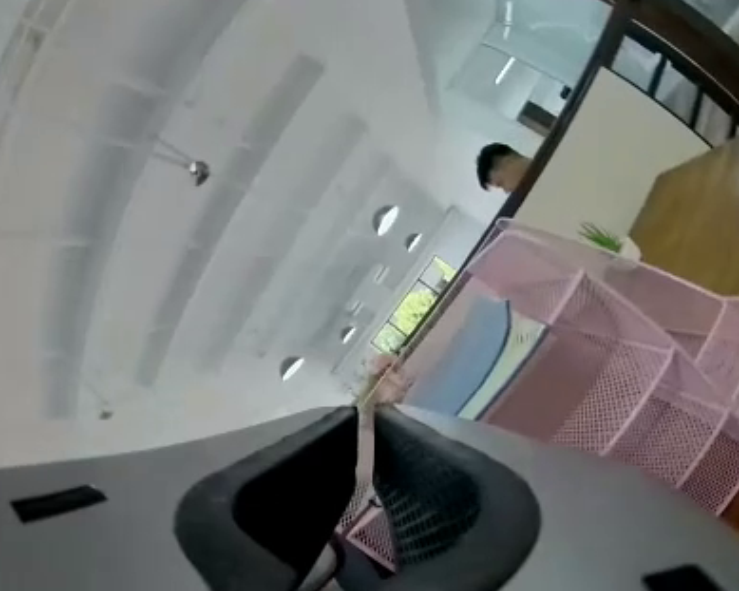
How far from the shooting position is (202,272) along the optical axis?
3.562 metres

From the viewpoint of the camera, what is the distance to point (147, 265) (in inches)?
108.49

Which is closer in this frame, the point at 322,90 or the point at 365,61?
the point at 365,61

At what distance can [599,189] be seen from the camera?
0.573 metres

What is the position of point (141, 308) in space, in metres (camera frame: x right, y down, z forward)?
(-2.827, 0.225, 3.023)

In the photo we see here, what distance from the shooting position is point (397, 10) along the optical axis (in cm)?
135.5

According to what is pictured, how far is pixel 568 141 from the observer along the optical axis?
59.4 centimetres

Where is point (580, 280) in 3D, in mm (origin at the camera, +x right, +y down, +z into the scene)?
(118, -6, 140)

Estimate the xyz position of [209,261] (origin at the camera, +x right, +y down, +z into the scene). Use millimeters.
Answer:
(-2159, -432, 3556)

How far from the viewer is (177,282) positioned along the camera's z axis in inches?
130.12

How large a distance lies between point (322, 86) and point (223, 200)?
6.273 ft

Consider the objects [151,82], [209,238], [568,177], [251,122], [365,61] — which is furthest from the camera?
[209,238]

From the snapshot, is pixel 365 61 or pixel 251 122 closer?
pixel 365 61

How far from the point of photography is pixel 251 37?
1940mm

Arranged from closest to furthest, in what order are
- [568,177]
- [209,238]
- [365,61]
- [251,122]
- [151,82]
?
[568,177] < [151,82] < [365,61] < [251,122] < [209,238]

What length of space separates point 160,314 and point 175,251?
98.2 cm

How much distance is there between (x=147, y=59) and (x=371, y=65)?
1.971m

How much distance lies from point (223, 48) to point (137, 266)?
2.426 m

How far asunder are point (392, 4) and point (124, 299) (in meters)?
3.840

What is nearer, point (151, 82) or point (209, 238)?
point (151, 82)

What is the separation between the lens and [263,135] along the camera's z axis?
9.569ft

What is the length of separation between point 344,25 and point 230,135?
1603 millimetres

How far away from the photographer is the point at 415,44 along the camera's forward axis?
1.655m
